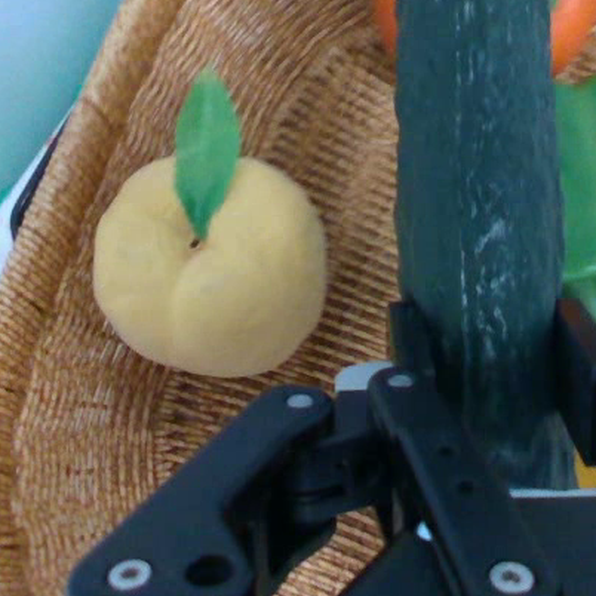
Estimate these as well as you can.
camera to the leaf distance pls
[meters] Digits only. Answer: 0.292
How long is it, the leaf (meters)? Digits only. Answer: 0.054
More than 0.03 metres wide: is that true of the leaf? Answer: nope
